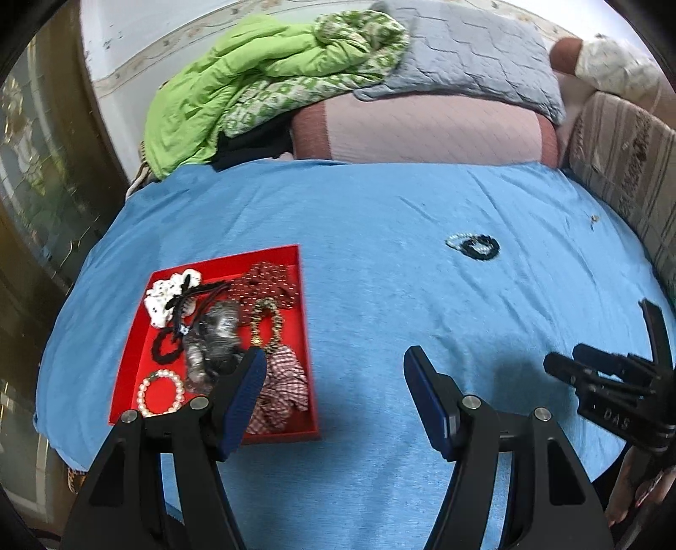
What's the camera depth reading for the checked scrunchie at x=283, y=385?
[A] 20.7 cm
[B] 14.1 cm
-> A
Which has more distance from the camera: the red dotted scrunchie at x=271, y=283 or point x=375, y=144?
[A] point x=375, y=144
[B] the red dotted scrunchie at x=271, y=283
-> A
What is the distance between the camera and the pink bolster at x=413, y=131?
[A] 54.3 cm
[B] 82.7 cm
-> A
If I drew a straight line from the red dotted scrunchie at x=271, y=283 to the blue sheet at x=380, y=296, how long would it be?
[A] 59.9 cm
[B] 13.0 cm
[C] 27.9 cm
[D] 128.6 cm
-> B
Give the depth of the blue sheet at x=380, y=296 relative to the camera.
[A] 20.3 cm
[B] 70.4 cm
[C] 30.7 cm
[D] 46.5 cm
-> C
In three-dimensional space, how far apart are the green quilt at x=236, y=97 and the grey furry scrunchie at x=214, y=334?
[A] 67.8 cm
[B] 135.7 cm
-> A
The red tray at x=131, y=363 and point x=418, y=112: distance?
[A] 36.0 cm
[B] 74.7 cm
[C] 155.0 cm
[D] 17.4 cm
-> B
